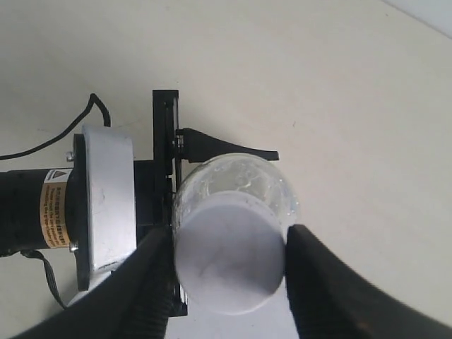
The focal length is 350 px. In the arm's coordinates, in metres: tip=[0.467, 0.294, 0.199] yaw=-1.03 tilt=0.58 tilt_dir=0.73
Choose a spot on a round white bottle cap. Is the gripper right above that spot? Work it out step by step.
Round white bottle cap: pixel (229, 243)
Going straight down, the gripper lands at: (229, 252)
Error right in the picture: about 0.001 m
Error up in the picture: about 0.004 m
Picture right, in the arm's axes = (cos(yaw), sin(yaw)) = (cos(-1.03), sin(-1.03)) = (0.515, -0.857)
Picture up, in the arm's axes = (-sin(yaw), cos(yaw)) = (0.857, 0.515)
Move = error right * picture right + error up * picture up = 0.001 * (0.515, -0.857) + 0.004 * (0.857, 0.515) = (0.004, 0.001) m
Goal = tip + move = (0.467, 0.294) + (0.004, 0.001) = (0.471, 0.295) m
Distance to move = sqrt(0.004^2 + 0.001^2) = 0.004 m
Lined up (within 0.02 m)? 0.004 < 0.02, so yes
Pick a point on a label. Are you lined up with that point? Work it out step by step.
Label: pixel (54, 229)
Going straight down, the gripper lands at: (229, 252)
Error right in the picture: about -0.123 m
Error up in the picture: about 0.006 m
Picture right, in the arm's axes = (cos(yaw), sin(yaw)) = (cos(-1.03), sin(-1.03)) = (0.515, -0.857)
Picture up, in the arm's axes = (-sin(yaw), cos(yaw)) = (0.857, 0.515)
Move = error right * picture right + error up * picture up = -0.123 * (0.515, -0.857) + 0.006 * (0.857, 0.515) = (-0.058, 0.109) m
Goal = tip + move = (0.467, 0.294) + (-0.058, 0.109) = (0.409, 0.403) m
Distance to move = sqrt((-0.058)^2 + 0.109^2) = 0.123 m
Lined up (within 0.02 m)? 0.123 >= 0.02, so no
